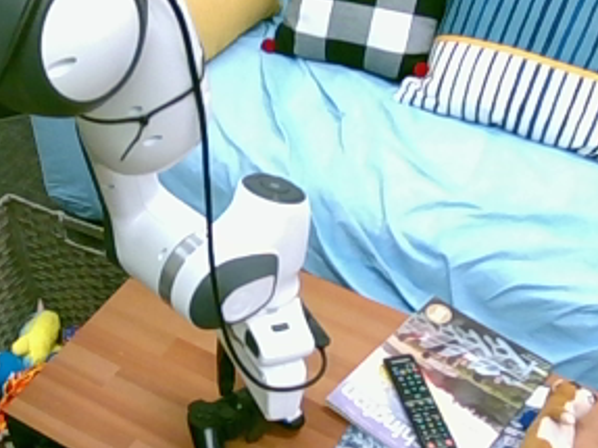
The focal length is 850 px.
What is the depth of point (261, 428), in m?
1.059
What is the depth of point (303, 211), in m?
0.885
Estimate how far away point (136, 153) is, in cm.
65.7
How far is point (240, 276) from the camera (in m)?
0.836
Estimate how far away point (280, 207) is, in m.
0.862
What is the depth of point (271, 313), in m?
0.944
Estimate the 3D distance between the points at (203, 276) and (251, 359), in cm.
20.0
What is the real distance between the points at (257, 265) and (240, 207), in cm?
6.5
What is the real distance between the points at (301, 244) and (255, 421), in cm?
26.2
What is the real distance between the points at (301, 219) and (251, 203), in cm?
5.8
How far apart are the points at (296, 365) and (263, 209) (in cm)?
19.0
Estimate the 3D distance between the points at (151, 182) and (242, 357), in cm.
38.3
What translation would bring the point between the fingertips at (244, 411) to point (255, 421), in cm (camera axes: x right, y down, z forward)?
1.2, 0.6, -5.7
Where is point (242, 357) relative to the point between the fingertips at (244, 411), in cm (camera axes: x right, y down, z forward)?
-0.4, -7.6, -8.3
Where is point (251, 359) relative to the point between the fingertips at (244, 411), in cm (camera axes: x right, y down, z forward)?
0.5, -7.5, -10.6
